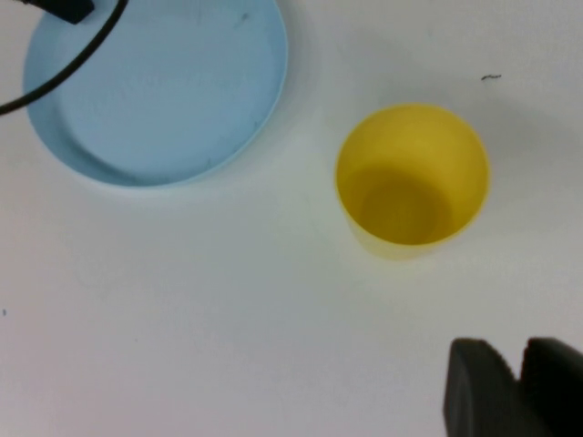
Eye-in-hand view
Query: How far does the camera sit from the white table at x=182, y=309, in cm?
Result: It's 37.4 cm away.
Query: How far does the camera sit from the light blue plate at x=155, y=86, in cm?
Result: It's 41.4 cm away.
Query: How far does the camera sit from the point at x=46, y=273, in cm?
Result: It's 39.0 cm away.
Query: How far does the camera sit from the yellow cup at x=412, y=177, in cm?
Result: It's 35.9 cm away.
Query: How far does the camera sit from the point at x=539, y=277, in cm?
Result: It's 35.5 cm away.
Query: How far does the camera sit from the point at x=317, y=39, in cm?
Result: It's 41.1 cm away.
